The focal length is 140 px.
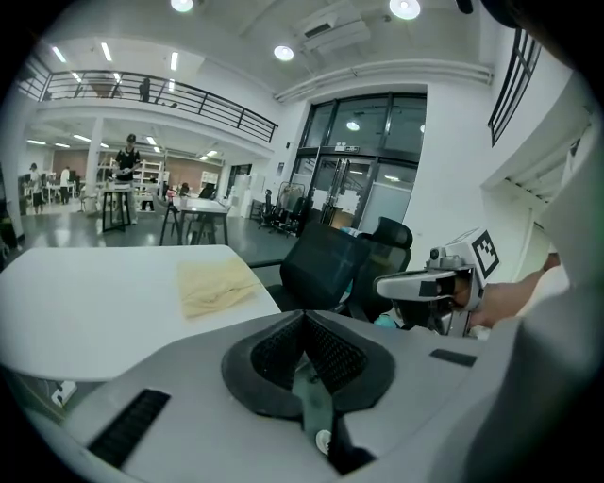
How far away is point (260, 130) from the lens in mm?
4230

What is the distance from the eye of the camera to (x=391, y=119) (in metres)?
2.504

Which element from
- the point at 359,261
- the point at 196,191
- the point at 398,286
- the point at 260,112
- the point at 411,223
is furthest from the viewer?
the point at 196,191

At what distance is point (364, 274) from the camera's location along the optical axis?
841 mm

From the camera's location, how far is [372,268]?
0.861m

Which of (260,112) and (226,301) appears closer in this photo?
(226,301)

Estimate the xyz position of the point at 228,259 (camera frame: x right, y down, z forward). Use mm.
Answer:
(-287, 74, 514)

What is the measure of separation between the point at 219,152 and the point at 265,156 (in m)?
2.156

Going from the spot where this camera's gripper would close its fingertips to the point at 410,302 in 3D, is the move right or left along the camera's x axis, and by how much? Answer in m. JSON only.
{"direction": "right", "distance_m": 0.143}

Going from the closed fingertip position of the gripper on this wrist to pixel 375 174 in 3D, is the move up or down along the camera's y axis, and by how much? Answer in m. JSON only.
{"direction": "up", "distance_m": 1.581}

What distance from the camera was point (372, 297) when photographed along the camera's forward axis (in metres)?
0.876

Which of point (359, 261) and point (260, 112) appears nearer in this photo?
point (359, 261)

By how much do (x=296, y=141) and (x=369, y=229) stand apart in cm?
361.5

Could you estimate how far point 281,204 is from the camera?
429.2 centimetres

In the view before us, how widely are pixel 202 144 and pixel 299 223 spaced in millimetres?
4842

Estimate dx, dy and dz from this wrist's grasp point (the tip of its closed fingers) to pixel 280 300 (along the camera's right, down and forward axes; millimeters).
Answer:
(-157, 347, 798)

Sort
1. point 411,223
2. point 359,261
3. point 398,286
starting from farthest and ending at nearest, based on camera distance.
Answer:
point 411,223, point 359,261, point 398,286

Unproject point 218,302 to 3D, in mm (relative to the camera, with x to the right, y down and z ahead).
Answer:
(-248, 181, 365)

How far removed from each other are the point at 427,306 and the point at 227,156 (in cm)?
740.3

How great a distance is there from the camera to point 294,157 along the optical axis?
4312 millimetres

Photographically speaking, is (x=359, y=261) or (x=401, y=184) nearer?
(x=359, y=261)

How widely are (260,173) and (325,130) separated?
111.89 inches

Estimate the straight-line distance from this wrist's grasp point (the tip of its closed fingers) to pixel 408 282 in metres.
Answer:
0.123

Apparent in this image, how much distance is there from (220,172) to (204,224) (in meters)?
6.940

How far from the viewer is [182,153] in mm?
4837

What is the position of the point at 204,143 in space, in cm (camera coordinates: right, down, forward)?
(-364.2, -358.8, 404.1)

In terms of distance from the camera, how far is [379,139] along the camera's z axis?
277.0 cm
